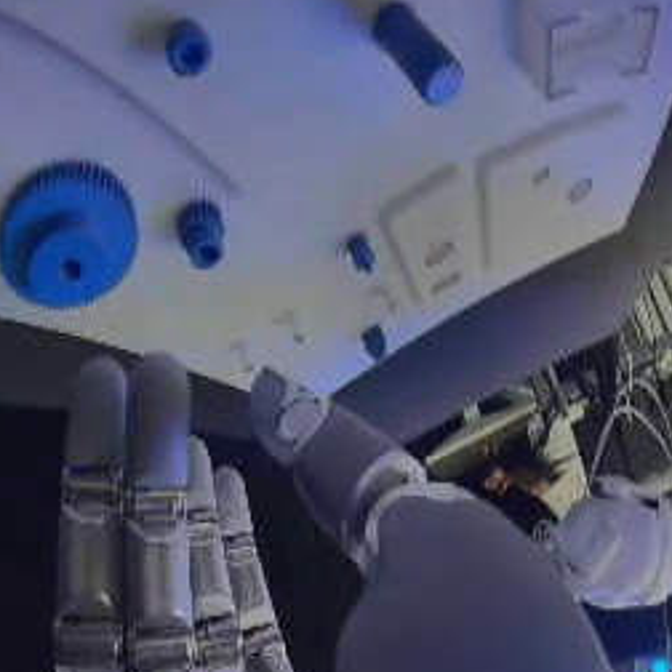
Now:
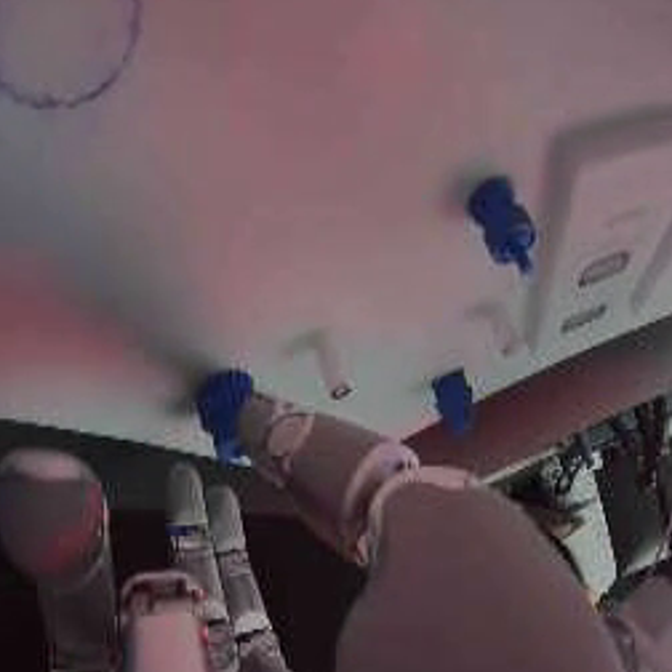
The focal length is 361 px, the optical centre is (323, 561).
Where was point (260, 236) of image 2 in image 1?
[255, 277]
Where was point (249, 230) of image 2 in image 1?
[251, 275]
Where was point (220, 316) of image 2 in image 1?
[240, 308]
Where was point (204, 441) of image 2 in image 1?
[228, 374]
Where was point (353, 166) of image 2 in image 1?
[289, 248]
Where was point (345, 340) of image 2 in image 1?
[299, 315]
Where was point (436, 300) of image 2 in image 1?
[343, 289]
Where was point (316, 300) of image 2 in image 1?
[281, 298]
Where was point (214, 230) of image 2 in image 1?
[238, 277]
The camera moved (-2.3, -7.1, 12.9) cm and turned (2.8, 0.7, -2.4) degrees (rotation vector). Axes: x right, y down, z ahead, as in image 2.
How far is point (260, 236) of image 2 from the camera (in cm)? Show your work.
Match in image 1: (255, 277)
Lens distortion: too large to triangulate
Depth: about 7.3 cm
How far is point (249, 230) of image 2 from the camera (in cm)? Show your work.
Match in image 1: (251, 275)
Lens distortion: too large to triangulate
Depth: about 7.0 cm
